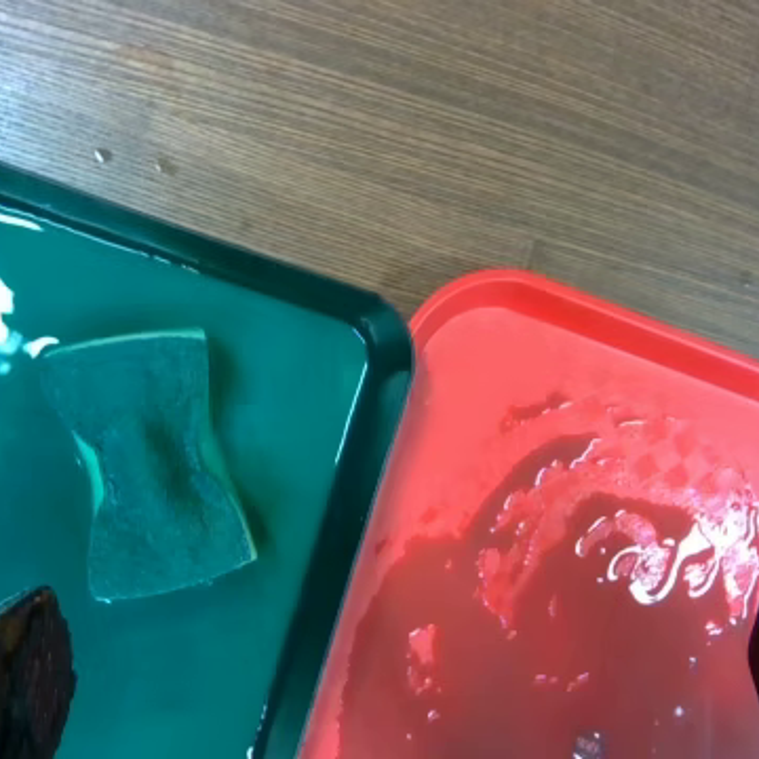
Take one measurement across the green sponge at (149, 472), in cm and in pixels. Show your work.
Real size ≈ 9.5 cm
Opposite edges: (117, 337), (177, 590)
Size in the image = √((177 − 117)² + (590 − 337)²) = 260 px
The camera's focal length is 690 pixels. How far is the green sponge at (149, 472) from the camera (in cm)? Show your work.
Depth = focal length × real size ÷ size in the image = 690 × 9.5 ÷ 260 = 25.2 cm
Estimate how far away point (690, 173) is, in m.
0.318
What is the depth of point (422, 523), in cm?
28.4
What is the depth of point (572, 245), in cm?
30.3
